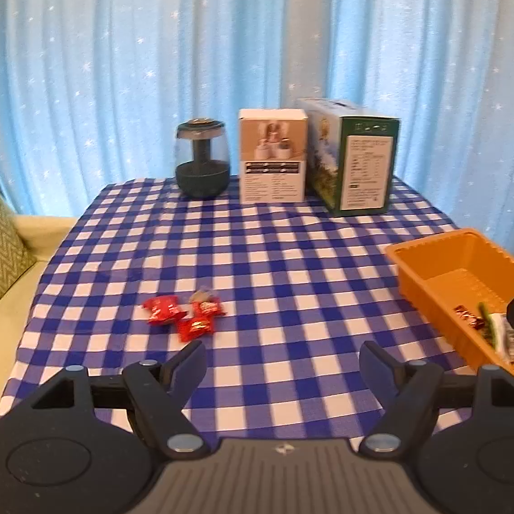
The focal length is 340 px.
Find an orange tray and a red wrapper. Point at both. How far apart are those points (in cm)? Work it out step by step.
Orange tray: pixel (450, 269), depth ≈ 52.1 cm
Red wrapper: pixel (163, 307), depth ≈ 39.5 cm
Offset in the image plane ≈ 43.0 cm
Depth offset = 52.1 − 39.5 = 12.6 cm
Straight-line distance = √(offset in the image plane² + depth offset²) = √(43.0² + 12.6²) = 44.8 cm
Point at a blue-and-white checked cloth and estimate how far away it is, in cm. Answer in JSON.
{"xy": [304, 283], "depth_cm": 49.1}
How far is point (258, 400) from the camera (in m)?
0.332
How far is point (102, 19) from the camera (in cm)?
70.3
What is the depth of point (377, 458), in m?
0.056
